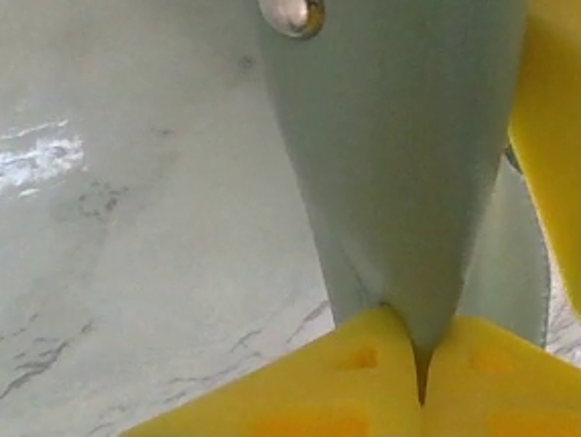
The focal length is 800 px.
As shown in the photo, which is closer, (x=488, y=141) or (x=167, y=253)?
(x=488, y=141)

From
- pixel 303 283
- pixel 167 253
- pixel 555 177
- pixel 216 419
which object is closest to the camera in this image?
pixel 216 419

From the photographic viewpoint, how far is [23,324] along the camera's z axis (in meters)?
0.135

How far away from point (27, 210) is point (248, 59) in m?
0.040

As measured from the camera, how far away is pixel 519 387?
7.4 cm

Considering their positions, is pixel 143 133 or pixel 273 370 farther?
pixel 143 133

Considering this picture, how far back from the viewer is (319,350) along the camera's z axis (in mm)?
84

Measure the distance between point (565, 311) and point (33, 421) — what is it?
14.9 centimetres

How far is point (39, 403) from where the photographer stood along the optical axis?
0.473 ft

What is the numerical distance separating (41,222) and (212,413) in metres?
0.064

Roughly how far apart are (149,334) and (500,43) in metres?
0.097

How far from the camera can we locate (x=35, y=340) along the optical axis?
0.451 ft

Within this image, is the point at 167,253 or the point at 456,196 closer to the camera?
the point at 456,196

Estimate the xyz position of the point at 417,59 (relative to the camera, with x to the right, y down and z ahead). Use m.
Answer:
(0.011, -0.014, 0.067)

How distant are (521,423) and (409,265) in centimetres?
1.8

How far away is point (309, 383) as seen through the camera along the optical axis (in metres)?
0.078

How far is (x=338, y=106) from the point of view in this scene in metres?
0.071

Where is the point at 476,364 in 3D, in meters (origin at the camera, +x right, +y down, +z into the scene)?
(0.019, 0.015, 0.080)

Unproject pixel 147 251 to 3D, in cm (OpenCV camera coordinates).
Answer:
(-2.3, 0.5, 14.0)

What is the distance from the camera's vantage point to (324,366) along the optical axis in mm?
81

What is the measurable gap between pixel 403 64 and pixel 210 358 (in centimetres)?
10.5

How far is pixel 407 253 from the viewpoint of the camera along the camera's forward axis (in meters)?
0.077

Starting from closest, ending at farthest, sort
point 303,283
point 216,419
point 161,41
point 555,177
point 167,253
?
point 216,419 < point 555,177 < point 161,41 < point 167,253 < point 303,283
